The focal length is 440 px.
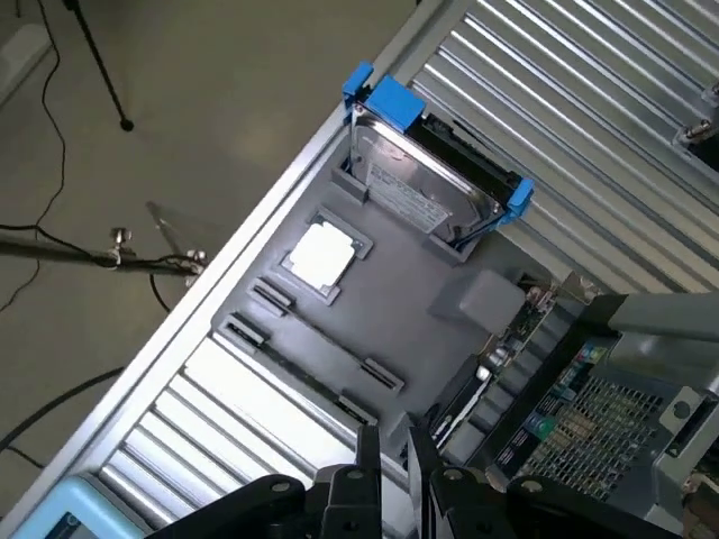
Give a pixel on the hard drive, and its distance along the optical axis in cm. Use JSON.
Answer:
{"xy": [421, 185], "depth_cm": 26.5}

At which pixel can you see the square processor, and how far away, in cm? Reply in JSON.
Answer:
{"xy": [320, 256], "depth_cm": 36.1}

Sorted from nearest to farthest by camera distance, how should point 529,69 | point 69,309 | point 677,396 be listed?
1. point 677,396
2. point 529,69
3. point 69,309

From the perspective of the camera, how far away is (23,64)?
123.8cm

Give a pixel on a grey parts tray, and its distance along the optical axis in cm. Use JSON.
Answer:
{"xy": [438, 326], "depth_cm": 37.3}

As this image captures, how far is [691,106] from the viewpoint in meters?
0.398

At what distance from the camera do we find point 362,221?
14.84 inches

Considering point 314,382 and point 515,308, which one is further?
point 314,382

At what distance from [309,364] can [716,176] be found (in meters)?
0.395

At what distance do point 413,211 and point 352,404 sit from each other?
0.513 ft

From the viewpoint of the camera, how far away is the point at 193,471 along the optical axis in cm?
36.5

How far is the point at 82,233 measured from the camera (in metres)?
1.236

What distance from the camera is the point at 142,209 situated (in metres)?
1.243

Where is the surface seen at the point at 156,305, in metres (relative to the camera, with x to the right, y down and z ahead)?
(-0.560, 0.087, 1.220)

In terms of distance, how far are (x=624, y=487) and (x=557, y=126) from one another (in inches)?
11.65

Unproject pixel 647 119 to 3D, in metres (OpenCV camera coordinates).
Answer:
(0.261, -0.140, 0.395)

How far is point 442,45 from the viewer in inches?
15.74

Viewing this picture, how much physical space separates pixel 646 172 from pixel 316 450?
0.377 metres

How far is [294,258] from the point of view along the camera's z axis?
361 millimetres

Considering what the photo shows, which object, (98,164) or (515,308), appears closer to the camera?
(515,308)
